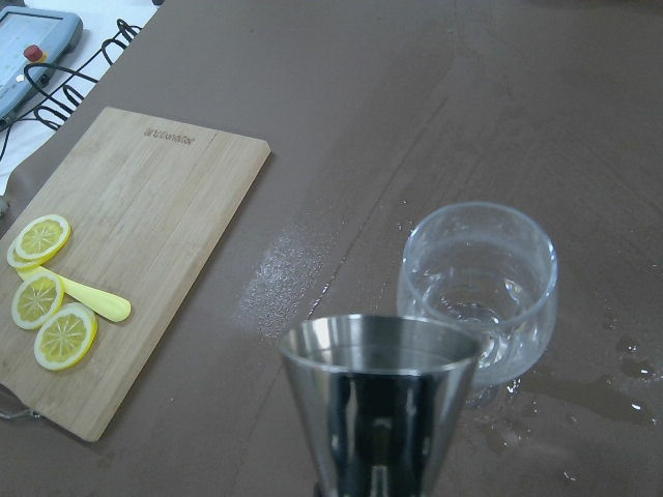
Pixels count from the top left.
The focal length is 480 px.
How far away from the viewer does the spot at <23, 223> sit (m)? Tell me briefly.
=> In this image, the depth of the spot at <23, 223> is roughly 0.526 m.
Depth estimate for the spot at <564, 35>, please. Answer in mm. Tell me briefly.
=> The spot at <564, 35> appears at a camera distance of 519 mm.
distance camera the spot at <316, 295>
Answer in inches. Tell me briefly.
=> From the lens, the spot at <316, 295> is about 16.9 in away.
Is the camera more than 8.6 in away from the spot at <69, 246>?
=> Yep.
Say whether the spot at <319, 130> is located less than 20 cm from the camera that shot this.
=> Nope.
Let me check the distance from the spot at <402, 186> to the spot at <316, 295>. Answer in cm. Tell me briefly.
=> The distance of the spot at <402, 186> from the spot at <316, 295> is about 13.6 cm.
